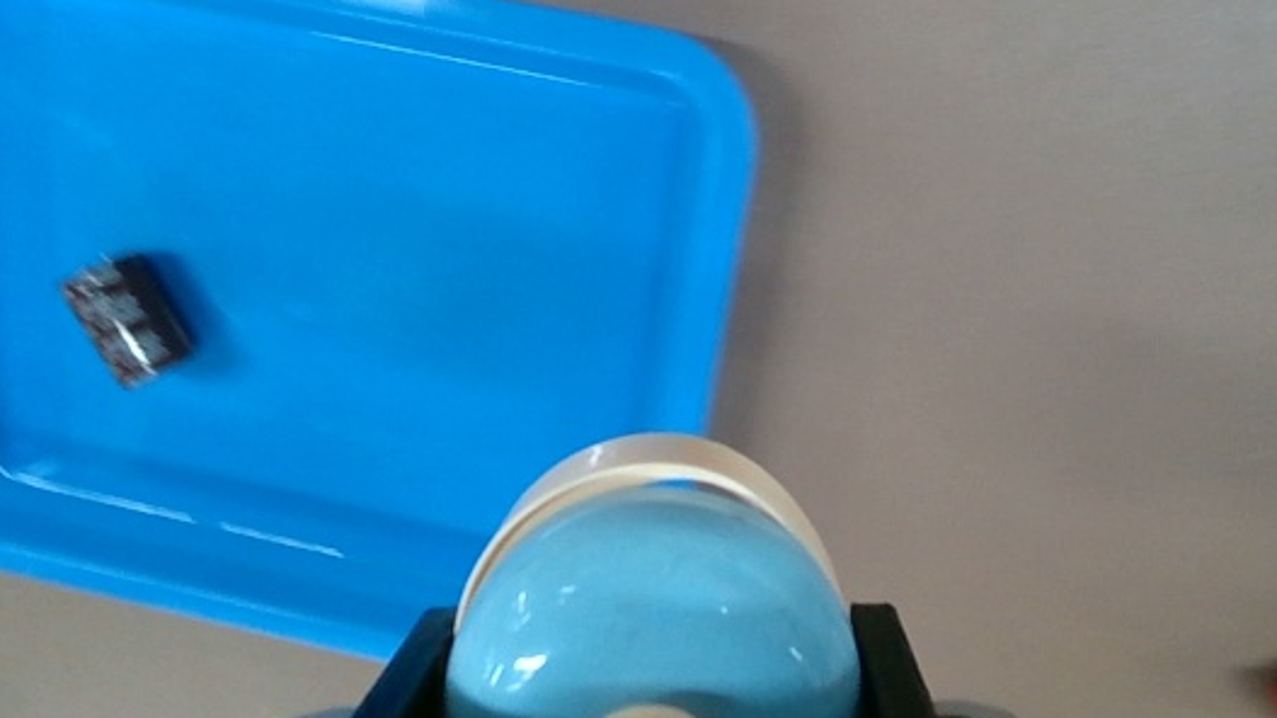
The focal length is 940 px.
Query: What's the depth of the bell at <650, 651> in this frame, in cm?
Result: 11.6cm
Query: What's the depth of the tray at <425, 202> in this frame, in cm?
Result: 34.7cm
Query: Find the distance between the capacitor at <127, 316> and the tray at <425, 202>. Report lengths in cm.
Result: 12.0cm
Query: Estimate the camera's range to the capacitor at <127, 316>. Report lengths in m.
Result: 0.347m
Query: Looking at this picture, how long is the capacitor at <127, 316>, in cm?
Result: 4.5cm
